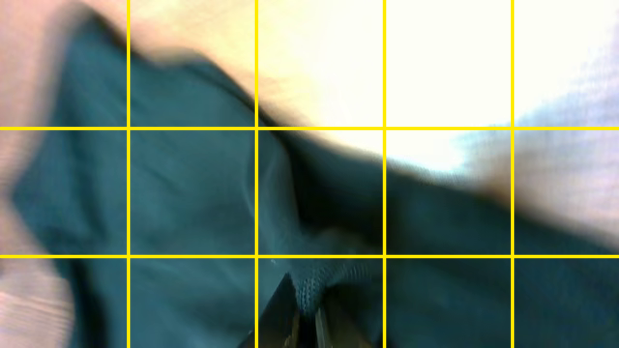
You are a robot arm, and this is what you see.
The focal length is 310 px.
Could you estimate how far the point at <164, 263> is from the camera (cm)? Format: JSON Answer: {"estimate_cm": 22.3}
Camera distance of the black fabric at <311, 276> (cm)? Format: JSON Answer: {"estimate_cm": 8.6}
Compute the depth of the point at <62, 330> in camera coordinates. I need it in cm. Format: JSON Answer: {"estimate_cm": 30.1}
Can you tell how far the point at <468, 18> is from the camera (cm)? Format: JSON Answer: {"estimate_cm": 12.8}
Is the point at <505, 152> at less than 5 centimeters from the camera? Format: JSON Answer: {"estimate": false}
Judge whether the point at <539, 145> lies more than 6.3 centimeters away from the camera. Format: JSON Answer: {"estimate": true}
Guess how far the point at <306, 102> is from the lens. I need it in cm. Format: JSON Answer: {"estimate_cm": 16.4}
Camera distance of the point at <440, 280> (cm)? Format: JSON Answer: {"estimate_cm": 14.1}
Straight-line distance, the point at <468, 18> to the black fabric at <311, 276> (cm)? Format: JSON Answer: {"estimate_cm": 12.0}
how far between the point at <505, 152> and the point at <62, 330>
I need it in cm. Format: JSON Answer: {"estimate_cm": 39.6}
